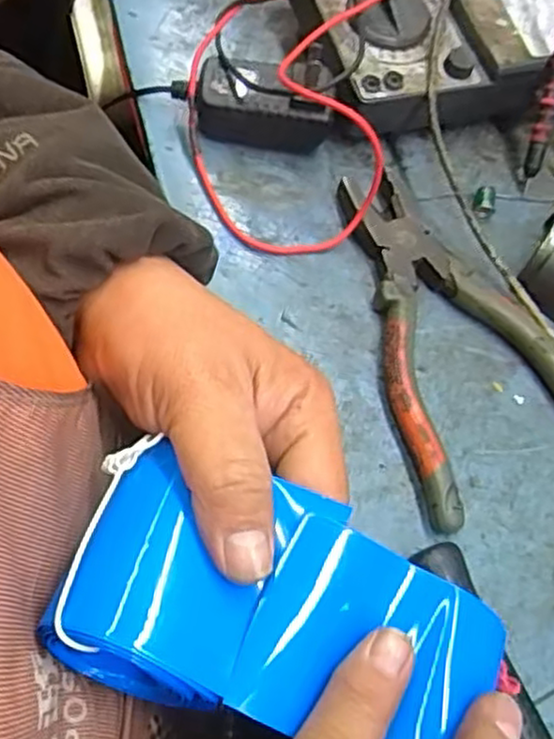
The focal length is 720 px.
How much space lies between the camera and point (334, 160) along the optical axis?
41.9 centimetres

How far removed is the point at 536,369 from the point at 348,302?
99 mm

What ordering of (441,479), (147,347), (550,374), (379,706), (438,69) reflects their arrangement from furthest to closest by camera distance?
(438,69) > (550,374) > (441,479) > (147,347) > (379,706)

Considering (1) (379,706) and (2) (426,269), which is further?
(2) (426,269)

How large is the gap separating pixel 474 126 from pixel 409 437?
21.2cm

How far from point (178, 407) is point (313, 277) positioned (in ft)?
0.568

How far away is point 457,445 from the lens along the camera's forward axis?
13.88 inches

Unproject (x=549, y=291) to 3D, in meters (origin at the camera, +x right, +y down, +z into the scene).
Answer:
(0.140, -0.039, 0.388)

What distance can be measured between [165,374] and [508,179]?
0.282 meters

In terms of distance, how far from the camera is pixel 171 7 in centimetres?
45.5

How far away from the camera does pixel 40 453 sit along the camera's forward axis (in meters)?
0.216

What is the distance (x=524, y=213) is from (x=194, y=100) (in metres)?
0.194

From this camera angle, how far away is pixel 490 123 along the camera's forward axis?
44.5cm

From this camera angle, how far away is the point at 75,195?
25.7 cm

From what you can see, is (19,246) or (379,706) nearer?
(379,706)

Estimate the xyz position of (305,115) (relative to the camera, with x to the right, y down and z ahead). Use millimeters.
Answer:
(14, -134, 392)

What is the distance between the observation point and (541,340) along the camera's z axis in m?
0.372

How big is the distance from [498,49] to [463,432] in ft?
0.697

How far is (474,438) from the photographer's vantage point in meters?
0.356

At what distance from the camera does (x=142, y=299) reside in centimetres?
25.2

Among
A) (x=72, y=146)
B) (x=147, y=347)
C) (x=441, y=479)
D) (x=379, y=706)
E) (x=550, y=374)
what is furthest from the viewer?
(x=550, y=374)

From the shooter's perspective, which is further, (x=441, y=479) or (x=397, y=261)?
(x=397, y=261)

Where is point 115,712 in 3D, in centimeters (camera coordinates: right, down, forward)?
(-5.7, 12.1, 24.2)
